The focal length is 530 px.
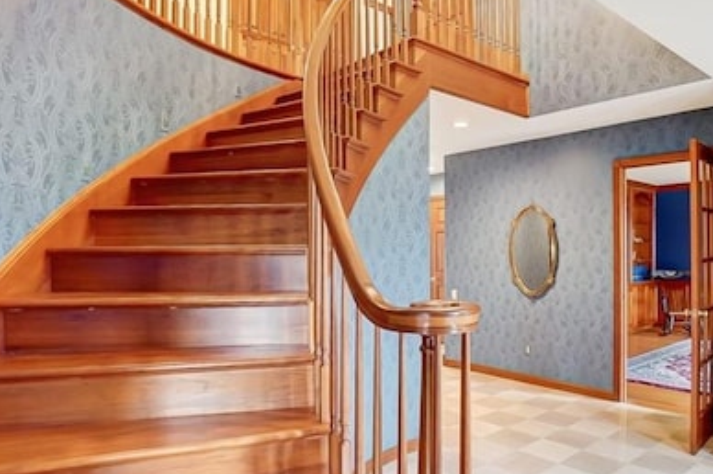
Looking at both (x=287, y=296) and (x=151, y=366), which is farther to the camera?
(x=287, y=296)

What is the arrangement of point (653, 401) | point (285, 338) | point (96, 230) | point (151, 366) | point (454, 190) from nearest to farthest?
point (151, 366)
point (285, 338)
point (96, 230)
point (653, 401)
point (454, 190)

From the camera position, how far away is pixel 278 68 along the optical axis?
406 centimetres

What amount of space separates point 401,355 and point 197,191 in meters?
1.91

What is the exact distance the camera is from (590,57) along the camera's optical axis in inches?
154

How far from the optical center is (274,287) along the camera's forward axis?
2.29 metres

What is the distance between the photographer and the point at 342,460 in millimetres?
1620

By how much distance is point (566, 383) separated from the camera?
487 cm

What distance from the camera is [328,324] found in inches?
72.5

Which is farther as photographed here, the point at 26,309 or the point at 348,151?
the point at 348,151

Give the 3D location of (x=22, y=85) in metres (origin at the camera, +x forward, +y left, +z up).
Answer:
(2.30, 1.31, 0.60)

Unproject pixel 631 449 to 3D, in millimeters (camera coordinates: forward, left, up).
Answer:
(3384, -1872, -1442)

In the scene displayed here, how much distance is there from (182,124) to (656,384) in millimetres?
4867

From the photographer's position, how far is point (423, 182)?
3.61 m

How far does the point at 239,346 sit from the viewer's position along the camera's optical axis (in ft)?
6.71

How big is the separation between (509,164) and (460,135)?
0.78 m

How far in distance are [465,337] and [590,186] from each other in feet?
13.4

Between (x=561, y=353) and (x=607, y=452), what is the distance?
5.45ft

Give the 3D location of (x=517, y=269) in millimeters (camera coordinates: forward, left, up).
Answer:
(5375, -1690, -337)

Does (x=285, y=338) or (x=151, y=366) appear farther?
(x=285, y=338)

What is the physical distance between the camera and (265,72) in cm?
393

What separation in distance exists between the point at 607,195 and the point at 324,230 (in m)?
3.69

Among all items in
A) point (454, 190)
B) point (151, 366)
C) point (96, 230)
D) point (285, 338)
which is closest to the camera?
point (151, 366)
